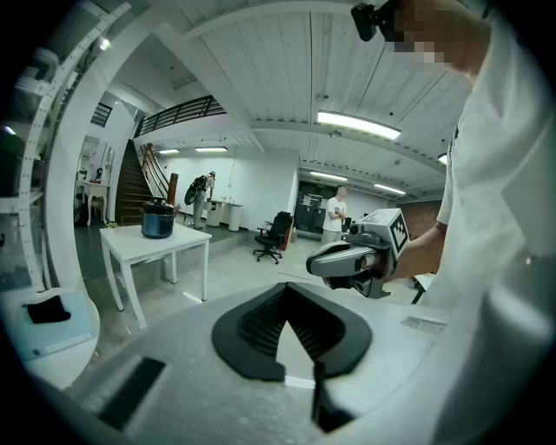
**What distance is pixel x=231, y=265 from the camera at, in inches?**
86.1 inches

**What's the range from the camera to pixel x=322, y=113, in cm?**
135.4 centimeters

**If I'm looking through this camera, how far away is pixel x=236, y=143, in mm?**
3569 millimeters

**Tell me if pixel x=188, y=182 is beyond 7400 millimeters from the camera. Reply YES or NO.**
NO

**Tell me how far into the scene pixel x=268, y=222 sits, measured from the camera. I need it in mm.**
3368 millimeters

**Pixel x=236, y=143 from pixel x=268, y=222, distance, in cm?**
264.0 centimeters

